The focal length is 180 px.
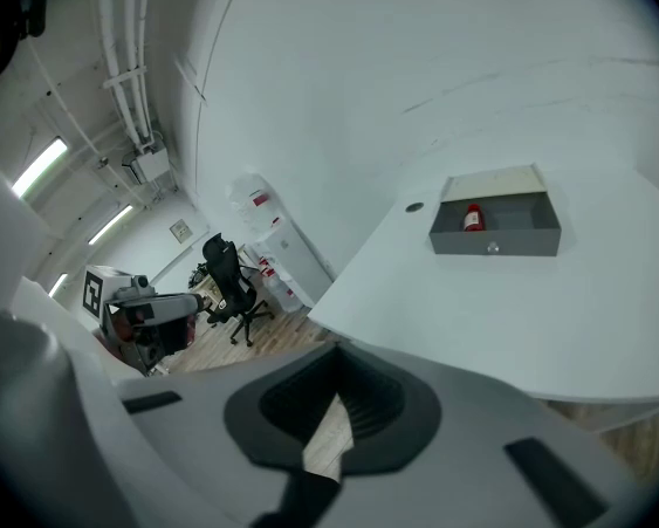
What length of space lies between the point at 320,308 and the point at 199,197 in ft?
10.710

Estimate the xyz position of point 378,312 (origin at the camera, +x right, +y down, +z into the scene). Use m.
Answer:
(0.092, 0.091, 0.320)

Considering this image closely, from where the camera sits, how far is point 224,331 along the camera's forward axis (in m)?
2.276

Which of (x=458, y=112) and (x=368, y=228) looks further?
(x=368, y=228)

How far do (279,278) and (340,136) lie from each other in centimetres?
118.2

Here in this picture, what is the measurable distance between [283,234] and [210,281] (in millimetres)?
1298

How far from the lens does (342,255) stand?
3.983ft

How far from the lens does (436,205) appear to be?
1.579ft

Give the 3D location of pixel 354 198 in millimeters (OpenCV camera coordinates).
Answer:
(118, -318, 819)

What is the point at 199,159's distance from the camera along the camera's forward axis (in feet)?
5.349

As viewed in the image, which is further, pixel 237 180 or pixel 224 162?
pixel 224 162

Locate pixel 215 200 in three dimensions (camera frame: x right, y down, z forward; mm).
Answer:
(-1547, -840, 2104)

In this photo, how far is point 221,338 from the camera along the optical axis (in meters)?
2.171

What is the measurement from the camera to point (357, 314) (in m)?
0.347

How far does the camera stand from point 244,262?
108.49 inches

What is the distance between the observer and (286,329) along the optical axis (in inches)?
64.66

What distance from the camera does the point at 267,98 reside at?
2.185 feet

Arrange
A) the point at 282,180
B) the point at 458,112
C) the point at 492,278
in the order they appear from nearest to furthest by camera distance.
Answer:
the point at 492,278, the point at 458,112, the point at 282,180

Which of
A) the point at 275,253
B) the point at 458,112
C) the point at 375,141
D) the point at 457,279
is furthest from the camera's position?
the point at 275,253

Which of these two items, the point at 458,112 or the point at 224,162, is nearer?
the point at 458,112

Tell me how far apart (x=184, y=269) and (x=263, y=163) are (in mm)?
3482

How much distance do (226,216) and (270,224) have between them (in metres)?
1.415

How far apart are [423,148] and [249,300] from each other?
169.7cm
